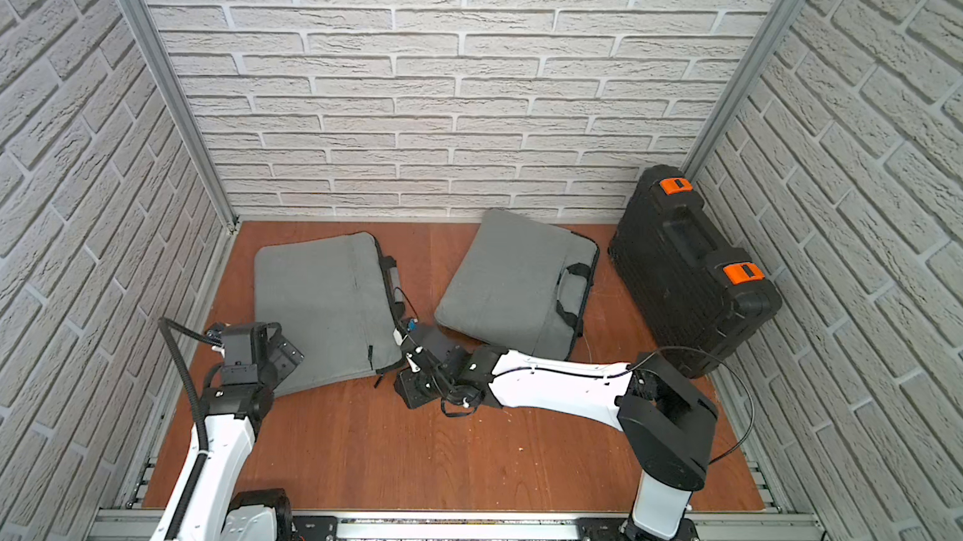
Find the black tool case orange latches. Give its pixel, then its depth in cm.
(691, 288), 85.5 cm
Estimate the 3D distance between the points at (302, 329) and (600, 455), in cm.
64.9
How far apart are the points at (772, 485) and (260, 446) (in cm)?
98.0
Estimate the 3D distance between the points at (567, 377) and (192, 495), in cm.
42.8
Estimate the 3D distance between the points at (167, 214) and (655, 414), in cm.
97.6
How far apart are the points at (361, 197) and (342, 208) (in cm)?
6.9
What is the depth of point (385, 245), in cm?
117.4
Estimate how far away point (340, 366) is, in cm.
92.3
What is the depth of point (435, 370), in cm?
67.5
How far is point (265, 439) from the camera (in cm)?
86.5
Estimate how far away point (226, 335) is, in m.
0.63
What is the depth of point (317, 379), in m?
0.91
